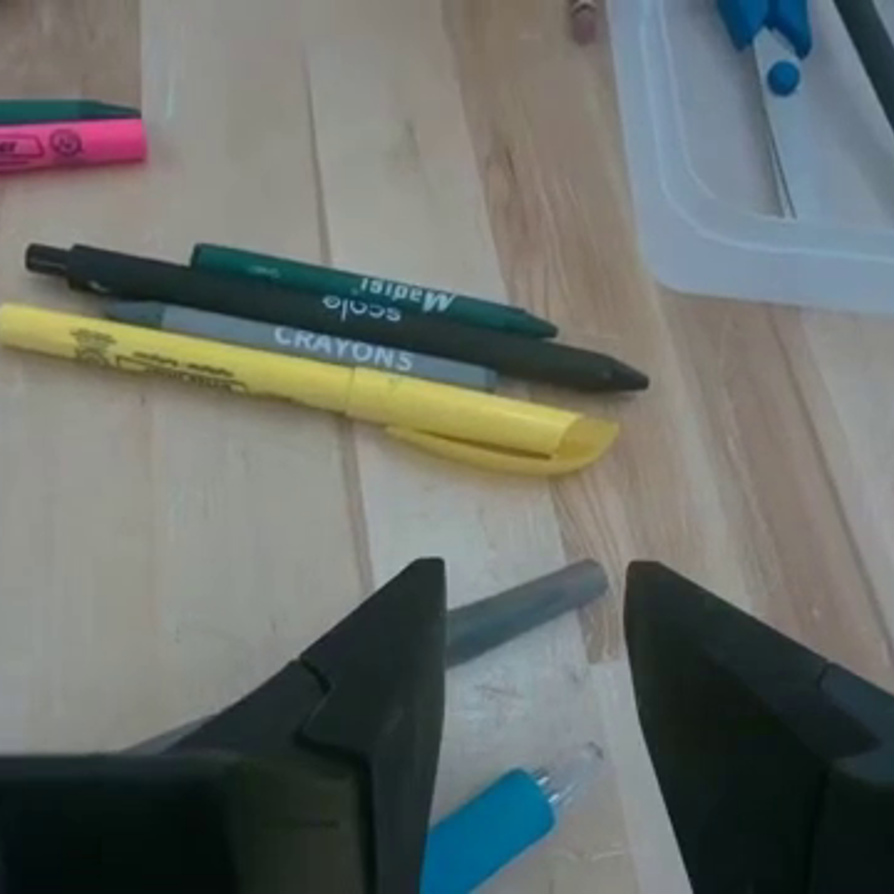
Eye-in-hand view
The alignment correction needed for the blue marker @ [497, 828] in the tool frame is 0.2 in to the left and 2.4 in down.
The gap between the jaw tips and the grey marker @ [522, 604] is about 2.6 in.
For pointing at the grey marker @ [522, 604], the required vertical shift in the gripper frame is down.
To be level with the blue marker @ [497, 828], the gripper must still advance 0.7 in.
